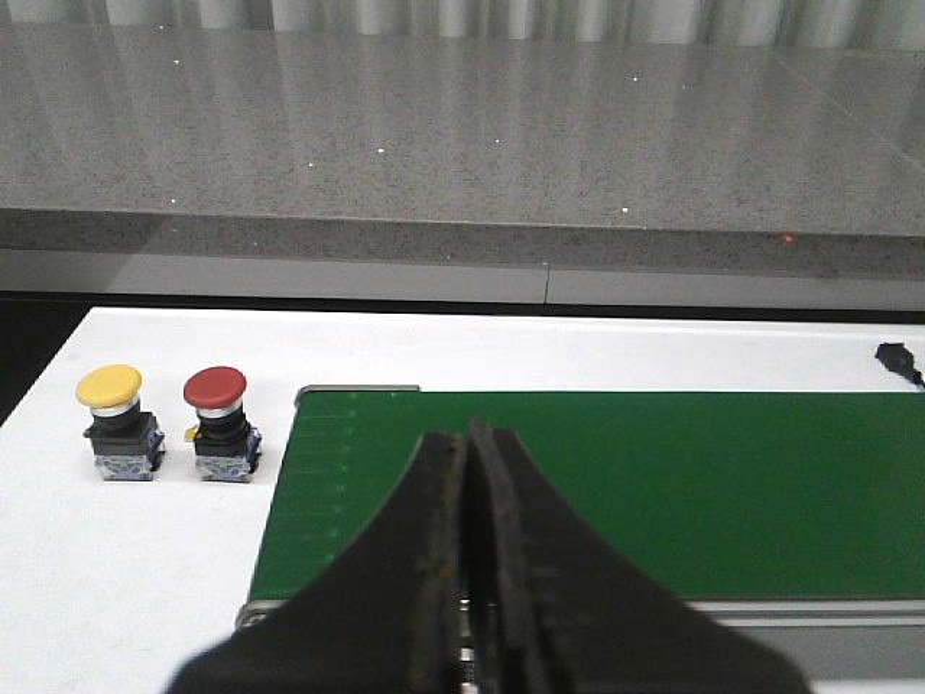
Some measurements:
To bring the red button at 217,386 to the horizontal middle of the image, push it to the right.
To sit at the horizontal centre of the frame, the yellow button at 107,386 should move right.
